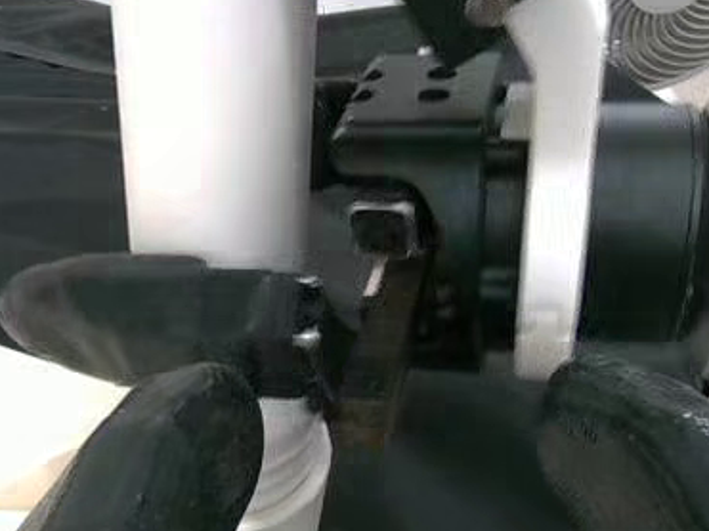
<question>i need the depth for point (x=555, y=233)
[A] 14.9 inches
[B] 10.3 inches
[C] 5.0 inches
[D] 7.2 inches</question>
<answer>[C] 5.0 inches</answer>
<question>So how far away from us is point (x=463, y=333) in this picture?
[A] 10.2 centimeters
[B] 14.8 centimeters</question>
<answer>[B] 14.8 centimeters</answer>
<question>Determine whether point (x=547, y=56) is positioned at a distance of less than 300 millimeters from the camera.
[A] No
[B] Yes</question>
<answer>[B] Yes</answer>
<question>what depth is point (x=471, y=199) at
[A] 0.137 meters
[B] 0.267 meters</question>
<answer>[A] 0.137 meters</answer>
